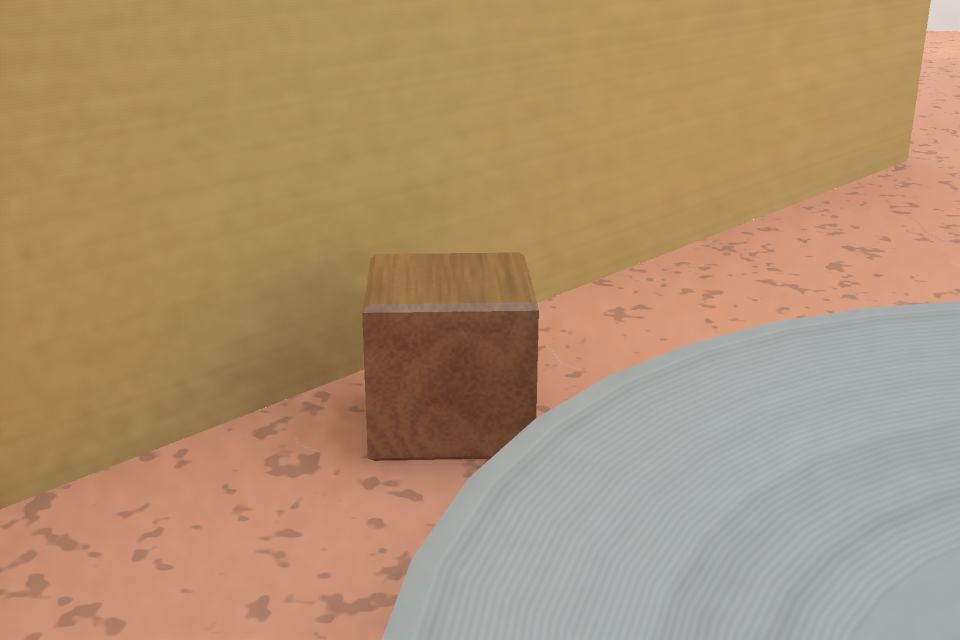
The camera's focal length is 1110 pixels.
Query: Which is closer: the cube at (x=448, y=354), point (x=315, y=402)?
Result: Pretty sure it's the cube at (x=448, y=354).
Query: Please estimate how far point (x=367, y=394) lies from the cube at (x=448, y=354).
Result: approx 16 millimeters
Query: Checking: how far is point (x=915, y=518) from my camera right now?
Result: About 167 millimeters from the camera.
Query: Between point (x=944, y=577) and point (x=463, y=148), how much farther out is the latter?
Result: Looks like 82 millimeters.
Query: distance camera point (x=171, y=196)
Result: Estimated at 190 millimeters.
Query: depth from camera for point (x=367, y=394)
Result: About 191 millimeters.
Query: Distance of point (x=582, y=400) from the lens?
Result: About 169 millimeters from the camera.
